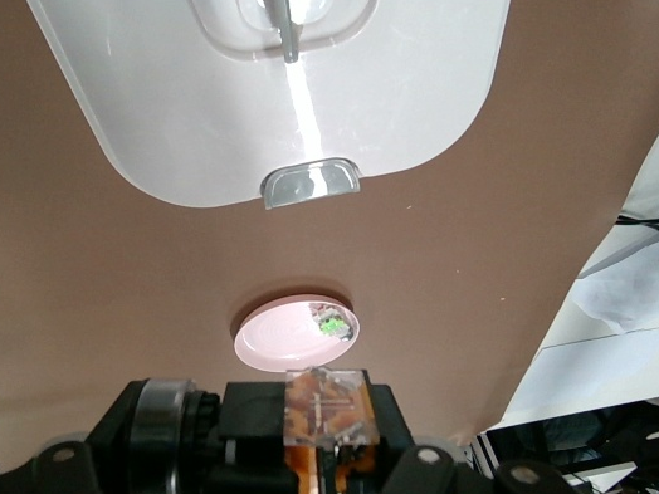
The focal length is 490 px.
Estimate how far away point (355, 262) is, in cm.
63.7
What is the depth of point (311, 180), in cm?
31.5
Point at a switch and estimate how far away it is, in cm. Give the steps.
Location: (312, 184)
Opposite edges: (262, 190), (356, 172)
Size in the image = √((356 - 262)² + (190 - 172)²) = 96 px
True size ≈ 6.2 cm
Distance from the camera = focal length × true size / size in the image = 490 × 6.2 / 96 = 31.6 cm
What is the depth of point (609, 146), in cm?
55.5
